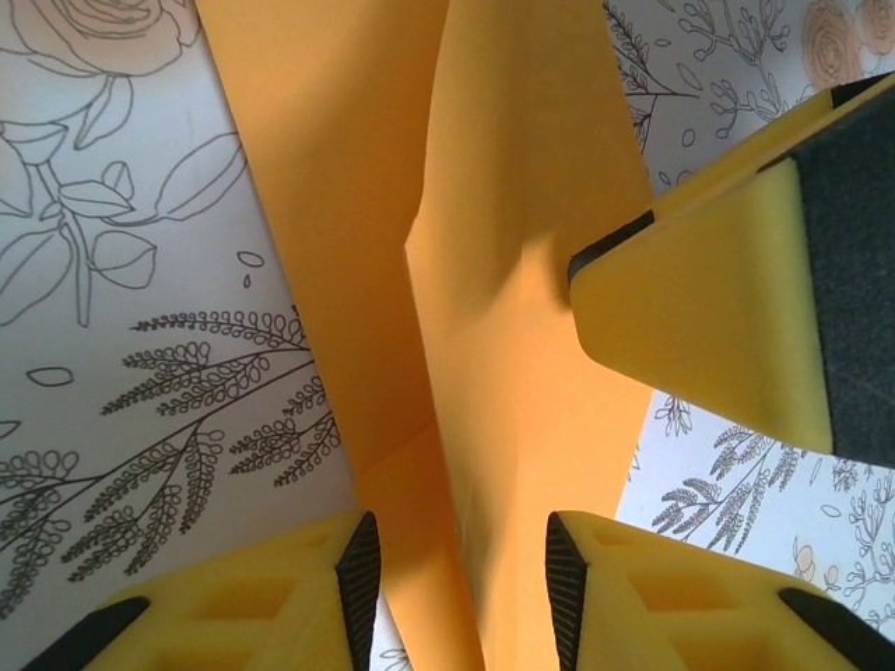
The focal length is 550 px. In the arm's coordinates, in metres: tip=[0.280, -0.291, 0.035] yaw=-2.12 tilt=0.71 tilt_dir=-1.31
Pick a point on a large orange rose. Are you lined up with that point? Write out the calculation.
Large orange rose: pixel (828, 35)
Where the gripper would land if lowered vertically: (450, 529)
Offset right in the picture ≈ 0.161 m
Offset up in the picture ≈ 0.142 m
Picture right, in the arm's axes = (cos(yaw), sin(yaw)) = (cos(-2.12), sin(-2.12)) = (-0.522, -0.853)
Picture up, in the arm's axes = (-sin(yaw), cos(yaw)) = (0.853, -0.522)
Move = offset right · picture right + offset up · picture up = 0.161 · (-0.522, -0.853) + 0.142 · (0.853, -0.522) = (0.037, -0.211) m
New position = tip + move = (0.280, -0.291) + (0.037, -0.211) = (0.317, -0.502) m
Distance to move = √(0.037² + (-0.211)²) = 0.214 m
Lined up (within 0.02 m)? 0.214 ≥ 0.02, so no
